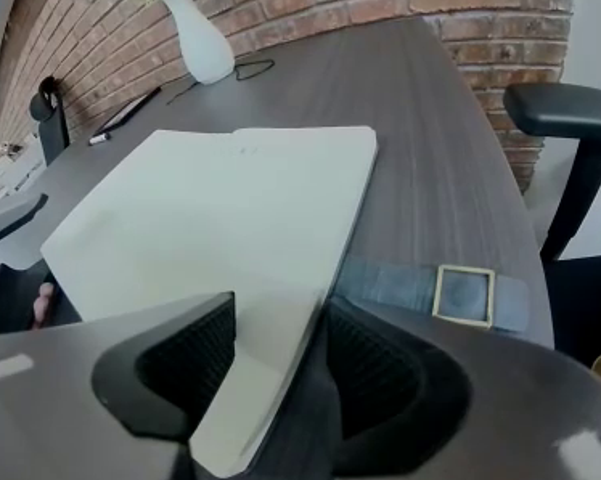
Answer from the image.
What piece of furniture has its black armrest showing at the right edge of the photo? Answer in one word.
Chair

The spot at pixel (228,397) or the spot at pixel (71,97), which one's closer? Use a full sentence.
In the depth comparison of the spot at pixel (71,97) and the spot at pixel (228,397), the closer one is the spot at pixel (228,397).

Range to the strap at (468,294), in millimetres? Use a full sentence.
Looking through the camera, the strap at (468,294) is about 100 mm away.

Where along the depth axis is the spot at pixel (317,345), counting from the camera, in millimetres? Use a full sentence.
The distance between the camera and the spot at pixel (317,345) comes out to 123 mm.

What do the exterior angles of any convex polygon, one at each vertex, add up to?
They add up to 360 degrees.

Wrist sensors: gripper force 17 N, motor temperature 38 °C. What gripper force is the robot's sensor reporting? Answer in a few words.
17 N

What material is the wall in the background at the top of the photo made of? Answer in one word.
Brick

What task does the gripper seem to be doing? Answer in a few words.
Handling an open notebook

